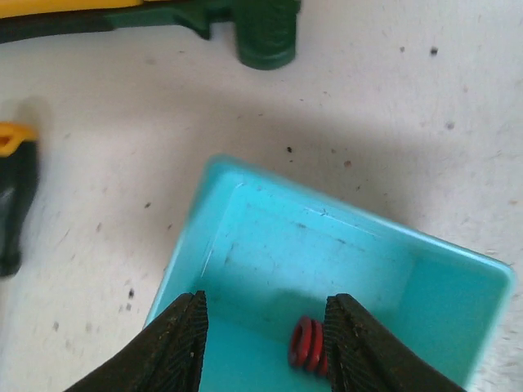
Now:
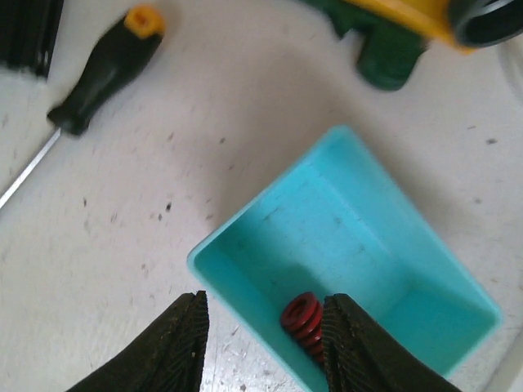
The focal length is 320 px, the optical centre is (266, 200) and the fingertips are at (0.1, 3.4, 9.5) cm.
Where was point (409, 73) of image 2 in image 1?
[294, 34]
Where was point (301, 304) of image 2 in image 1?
[299, 333]
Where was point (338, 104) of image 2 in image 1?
[243, 107]
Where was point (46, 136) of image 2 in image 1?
out of view
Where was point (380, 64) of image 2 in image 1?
[257, 44]
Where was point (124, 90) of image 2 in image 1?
[35, 204]
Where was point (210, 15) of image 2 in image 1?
[73, 90]
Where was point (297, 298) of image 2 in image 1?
[296, 326]
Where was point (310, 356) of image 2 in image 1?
[325, 380]
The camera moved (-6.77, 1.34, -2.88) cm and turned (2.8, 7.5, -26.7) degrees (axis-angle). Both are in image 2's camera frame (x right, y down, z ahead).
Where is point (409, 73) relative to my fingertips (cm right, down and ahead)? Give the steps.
Match in image 1: (294, 34)
Lens distortion: small
Without the rotation = (294, 34) rotated by (-2.8, -7.5, 26.7) degrees = (319, 75)
Shift in x = 319 - 409 = -90 px
Pixels from centre = 319 - 266 = 53 px
Depth = (focal length · move right - pixels from centre · move ahead) / shift = (320 · (-6.77) - 53 · (-2.88)) / (-90) = (-2166.4 - (-152.64)) / (-90) = -2013.76 / (-90) = 22.4 cm
Right of the camera = (x - centre x) · depth / focal length = (409 - 266) · 22.4 / 320 = 10.0 cm
Down from the camera = (y - centre y) · depth / focal length = (73 - 200) · 22.4 / 320 = -8.9 cm
From the fingertips = (right, down, depth) - fingertips = (10.0, -8.9, 22.4) - (0.1, 3.4, 9.5) = (9.9, -12.3, 12.9) cm
Between the fingers? no
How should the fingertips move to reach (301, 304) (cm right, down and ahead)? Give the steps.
Match in image 1: (299, 333)
Lens distortion: small
Without the rotation = (299, 333) rotated by (-2.8, -7.5, 26.7) degrees = (190, 343)
Shift in x = 190 - 301 = -111 px
Pixels from centre = 190 - 266 = -76 px
Depth = (focal length · move right - pixels from centre · move ahead) / shift = (320 · (-6.77) - (-76) · (-2.88)) / (-111) = (-2166.4 - 218.88) / (-111) = -2385.28 / (-111) = 21.5 cm
Right of the camera = (x - centre x) · depth / focal length = (301 - 266) · 21.5 / 320 = 2.4 cm
Down from the camera = (y - centre y) · depth / focal length = (304 - 200) · 21.5 / 320 = 7.0 cm
From the fingertips = (right, down, depth) - fingertips = (2.4, 7.0, 21.5) - (0.1, 3.4, 9.5) = (2.3, 3.6, 12.0) cm
Between the fingers? no
